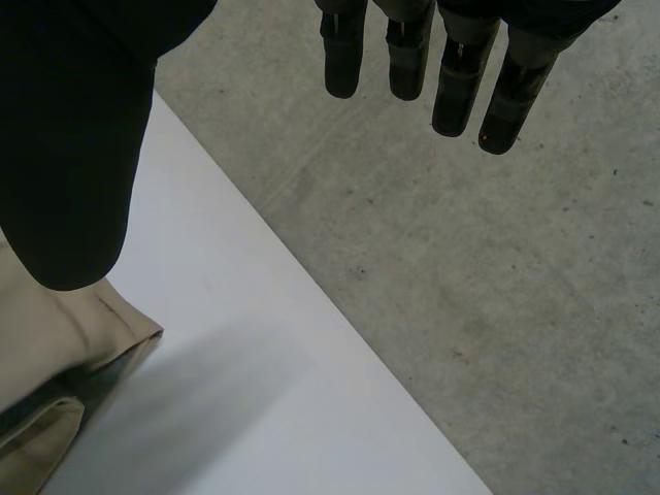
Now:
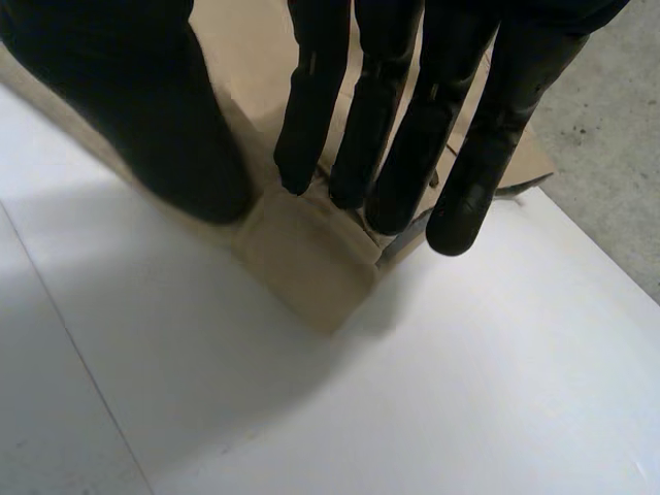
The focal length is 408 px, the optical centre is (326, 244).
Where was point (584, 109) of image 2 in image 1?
[362, 256]
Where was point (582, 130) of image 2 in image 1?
[362, 270]
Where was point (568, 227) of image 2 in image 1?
[351, 341]
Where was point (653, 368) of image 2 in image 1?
[366, 458]
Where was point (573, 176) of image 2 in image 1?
[358, 301]
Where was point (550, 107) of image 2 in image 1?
[342, 251]
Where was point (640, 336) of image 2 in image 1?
[371, 432]
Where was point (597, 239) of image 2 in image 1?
[373, 346]
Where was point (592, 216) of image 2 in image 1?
[370, 330]
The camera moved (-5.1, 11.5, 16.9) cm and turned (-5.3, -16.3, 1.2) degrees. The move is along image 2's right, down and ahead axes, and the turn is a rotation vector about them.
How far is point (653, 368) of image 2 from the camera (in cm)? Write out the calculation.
Same point in image 1: (366, 458)
Lens distortion: small
With the camera's turn undone = (366, 458) rotated by (5.3, 16.3, -1.2) degrees = (490, 423)
Disparity in x = 490 - 653 = -163 px
Pixels from centre = 490 - 326 = 164 px
Depth = (focal length * move right - pixels from centre * move ahead) / disparity = (408 * (-5.1) - 164 * 16.9) / (-163) = (-2080.8 - 2771.6) / (-163) = -4852.4 / (-163) = 29.8 cm
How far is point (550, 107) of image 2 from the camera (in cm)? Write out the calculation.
Same point in image 1: (342, 251)
Lens distortion: small
With the camera's turn undone = (342, 251) rotated by (5.3, 16.3, -1.2) degrees = (463, 211)
Disparity in y = 211 - 107 = 104 px
Pixels from centre = 211 - 244 = -33 px
Depth = (focal length * move down - pixels from centre * move ahead) / disparity = (408 * 11.5 - (-33) * 16.9) / 104 = (4692 - (-557.7)) / 104 = 5249.7 / 104 = 50.5 cm
